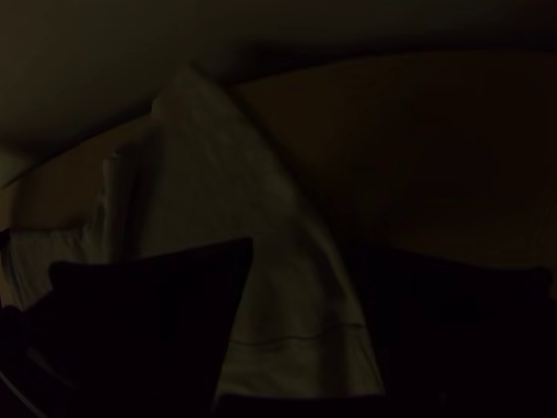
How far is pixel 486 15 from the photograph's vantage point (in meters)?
0.10

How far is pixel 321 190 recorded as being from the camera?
0.12 meters

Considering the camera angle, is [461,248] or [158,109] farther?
[158,109]

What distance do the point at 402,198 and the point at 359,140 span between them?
0.04 metres

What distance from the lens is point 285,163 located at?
121 millimetres

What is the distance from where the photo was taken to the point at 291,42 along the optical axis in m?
0.16

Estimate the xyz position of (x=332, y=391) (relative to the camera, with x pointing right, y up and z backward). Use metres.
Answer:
(0.020, -0.078, -0.092)

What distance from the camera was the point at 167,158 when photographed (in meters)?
0.14

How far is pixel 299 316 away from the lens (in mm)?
101

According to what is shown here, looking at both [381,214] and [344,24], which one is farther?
[344,24]

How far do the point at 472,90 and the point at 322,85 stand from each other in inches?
3.31

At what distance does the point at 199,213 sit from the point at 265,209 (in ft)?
0.11

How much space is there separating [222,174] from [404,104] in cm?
9.7

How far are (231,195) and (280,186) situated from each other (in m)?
0.02

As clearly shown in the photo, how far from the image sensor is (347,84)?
126 millimetres

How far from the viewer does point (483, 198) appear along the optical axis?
9.9cm

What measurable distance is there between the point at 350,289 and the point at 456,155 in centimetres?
8.1

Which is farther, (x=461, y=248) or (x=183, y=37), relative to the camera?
(x=183, y=37)

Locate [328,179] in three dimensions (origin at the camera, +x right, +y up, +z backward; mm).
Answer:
(24, 14, -125)

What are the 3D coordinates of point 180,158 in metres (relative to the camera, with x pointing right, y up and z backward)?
(-0.052, 0.025, -0.131)

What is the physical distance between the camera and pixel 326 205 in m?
0.12
